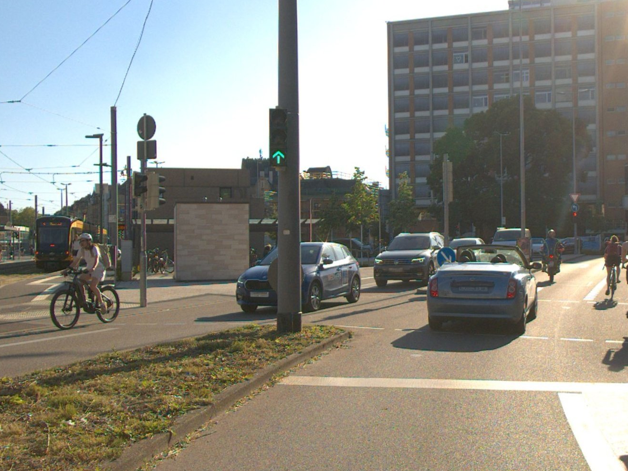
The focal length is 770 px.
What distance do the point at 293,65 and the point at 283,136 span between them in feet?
3.53

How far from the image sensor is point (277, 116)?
36.5ft

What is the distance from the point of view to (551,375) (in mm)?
8638

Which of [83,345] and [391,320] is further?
[391,320]

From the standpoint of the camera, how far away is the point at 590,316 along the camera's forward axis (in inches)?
587

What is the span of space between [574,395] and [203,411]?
364cm

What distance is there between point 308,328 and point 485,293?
9.39ft

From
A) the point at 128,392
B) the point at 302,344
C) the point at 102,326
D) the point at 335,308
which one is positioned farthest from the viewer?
the point at 335,308

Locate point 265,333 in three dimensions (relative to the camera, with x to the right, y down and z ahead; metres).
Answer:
(-0.70, 1.35, 11.24)

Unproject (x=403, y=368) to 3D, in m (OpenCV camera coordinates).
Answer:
(1.07, 1.50, 9.08)

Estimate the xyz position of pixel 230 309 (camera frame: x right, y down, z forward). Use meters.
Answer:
(-1.91, 1.64, 18.04)

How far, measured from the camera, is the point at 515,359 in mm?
9845

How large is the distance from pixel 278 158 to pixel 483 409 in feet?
17.6

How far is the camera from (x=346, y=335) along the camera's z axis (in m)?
11.5

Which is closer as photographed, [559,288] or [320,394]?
[320,394]

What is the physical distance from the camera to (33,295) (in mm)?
22557

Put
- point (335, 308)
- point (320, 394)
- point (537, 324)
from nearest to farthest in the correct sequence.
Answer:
1. point (320, 394)
2. point (537, 324)
3. point (335, 308)

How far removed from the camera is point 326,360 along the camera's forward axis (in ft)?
31.6

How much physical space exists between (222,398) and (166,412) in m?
0.62

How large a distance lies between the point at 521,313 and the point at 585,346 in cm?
143

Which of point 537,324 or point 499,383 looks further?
point 537,324

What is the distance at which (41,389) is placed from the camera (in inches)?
272

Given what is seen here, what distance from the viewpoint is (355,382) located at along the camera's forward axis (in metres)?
8.19
